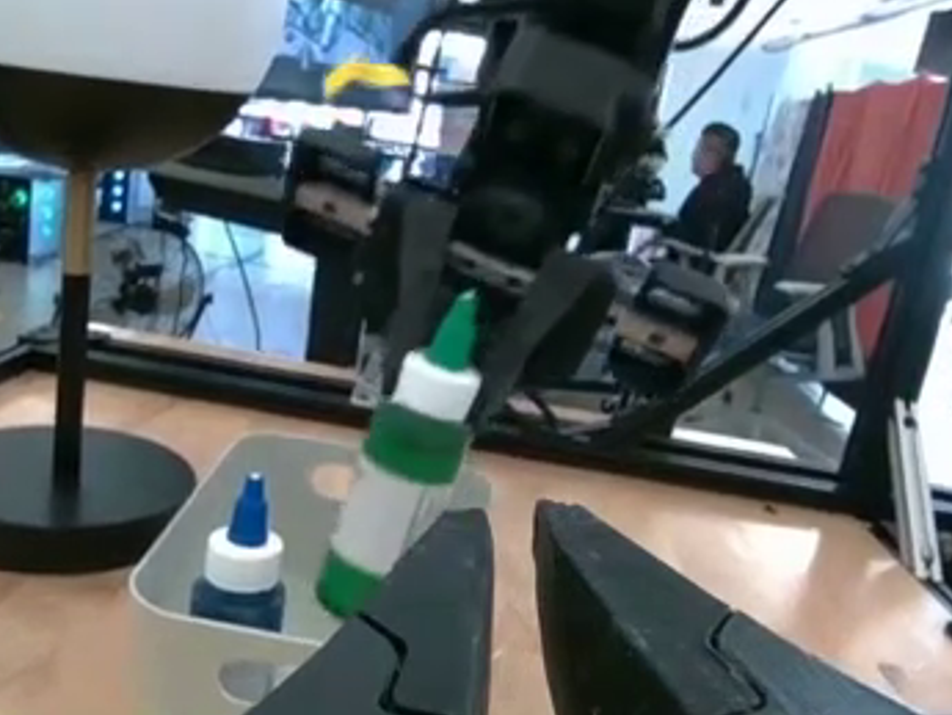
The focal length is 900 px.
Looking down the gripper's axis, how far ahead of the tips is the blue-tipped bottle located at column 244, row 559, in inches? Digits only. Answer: 6.2
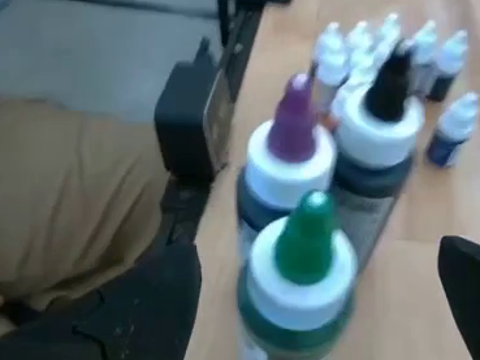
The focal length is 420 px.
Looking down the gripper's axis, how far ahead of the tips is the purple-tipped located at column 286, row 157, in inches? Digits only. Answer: 0.8
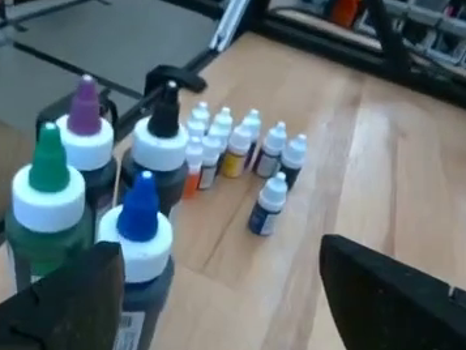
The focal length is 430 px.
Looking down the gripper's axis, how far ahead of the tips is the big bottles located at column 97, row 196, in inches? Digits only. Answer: 3.5
